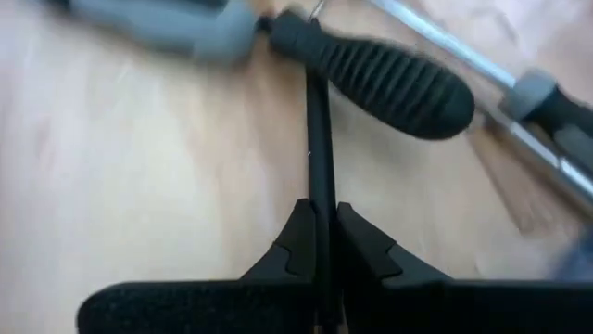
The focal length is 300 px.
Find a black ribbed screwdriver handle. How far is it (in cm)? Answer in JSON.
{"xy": [389, 85], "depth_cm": 9.8}
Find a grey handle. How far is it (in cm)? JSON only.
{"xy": [163, 26], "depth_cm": 11.1}
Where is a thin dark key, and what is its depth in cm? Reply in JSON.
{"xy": [321, 139], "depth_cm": 10.8}
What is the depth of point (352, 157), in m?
0.112
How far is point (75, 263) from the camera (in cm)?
8.5
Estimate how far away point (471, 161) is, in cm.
11.7
